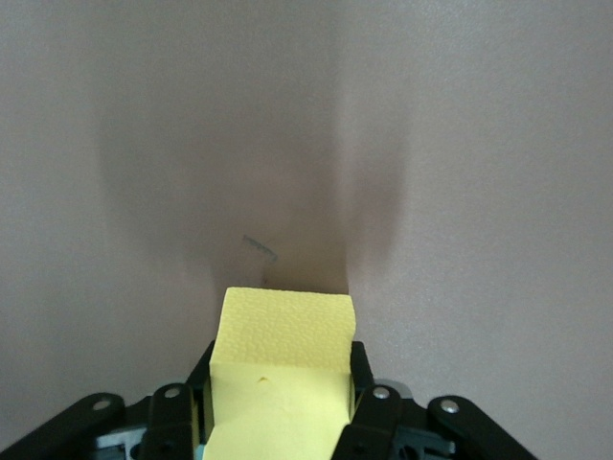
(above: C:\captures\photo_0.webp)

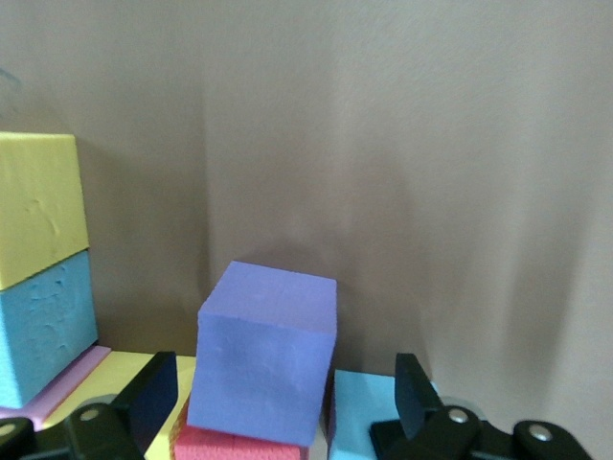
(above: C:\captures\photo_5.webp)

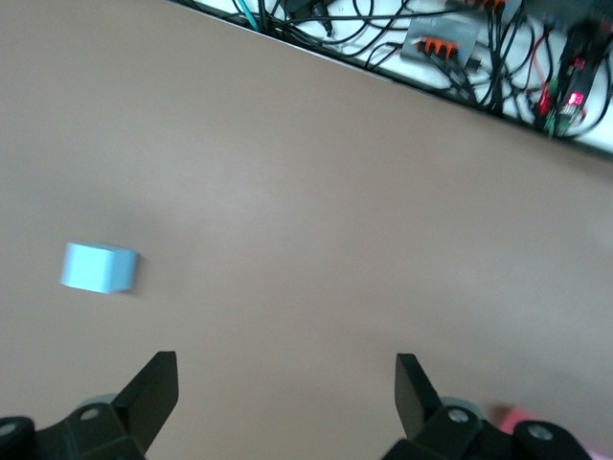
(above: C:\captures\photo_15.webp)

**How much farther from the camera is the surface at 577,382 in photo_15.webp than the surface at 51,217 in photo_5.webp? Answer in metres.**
0.331

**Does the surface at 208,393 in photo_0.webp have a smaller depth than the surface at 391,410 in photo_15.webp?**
yes

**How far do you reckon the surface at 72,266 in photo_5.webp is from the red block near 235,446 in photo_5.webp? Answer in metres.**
0.128

